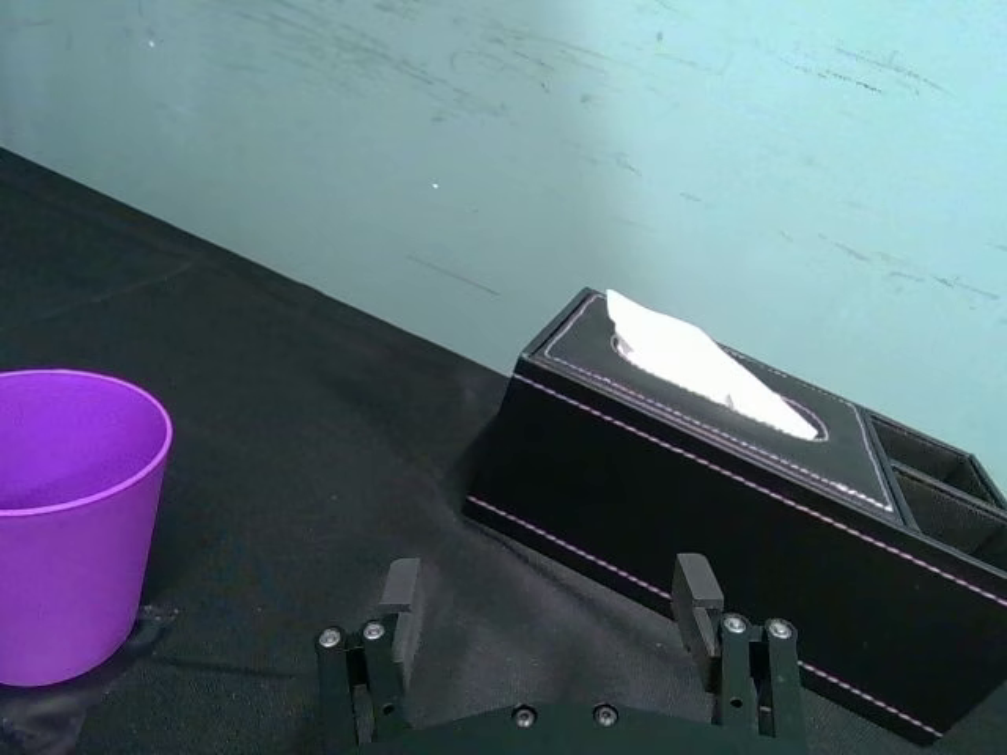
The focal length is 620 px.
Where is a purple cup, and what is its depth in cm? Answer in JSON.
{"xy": [85, 439], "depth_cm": 20.5}
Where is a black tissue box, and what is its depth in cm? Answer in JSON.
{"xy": [861, 534], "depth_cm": 24.5}
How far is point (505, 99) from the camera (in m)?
0.626
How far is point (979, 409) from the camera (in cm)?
59.3
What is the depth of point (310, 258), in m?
0.772
